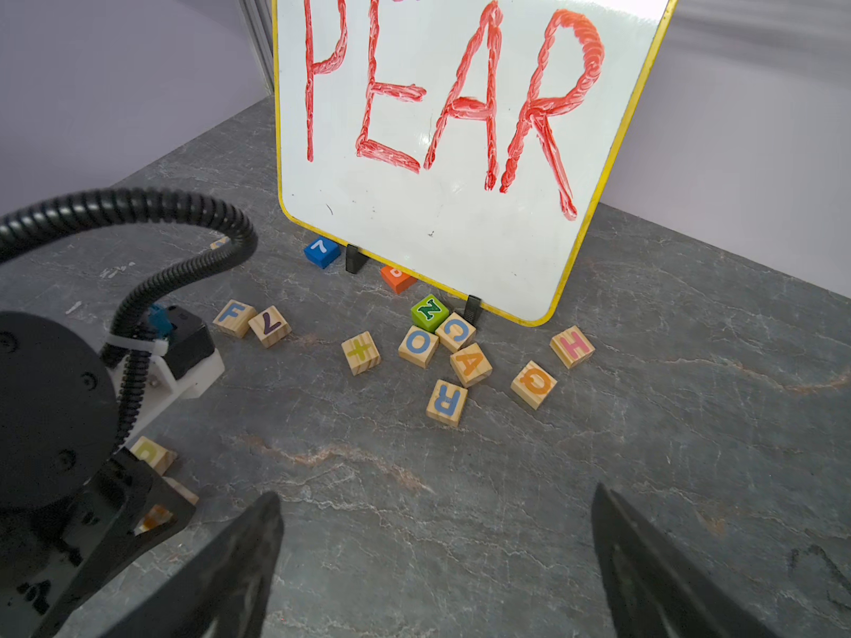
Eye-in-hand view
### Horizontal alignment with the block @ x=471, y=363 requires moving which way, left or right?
Right

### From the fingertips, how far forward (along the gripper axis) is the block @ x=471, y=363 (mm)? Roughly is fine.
223 millimetres

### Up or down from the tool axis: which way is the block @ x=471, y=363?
Down

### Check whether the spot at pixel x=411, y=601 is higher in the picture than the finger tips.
No

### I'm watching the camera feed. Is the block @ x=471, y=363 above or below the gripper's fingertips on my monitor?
Above

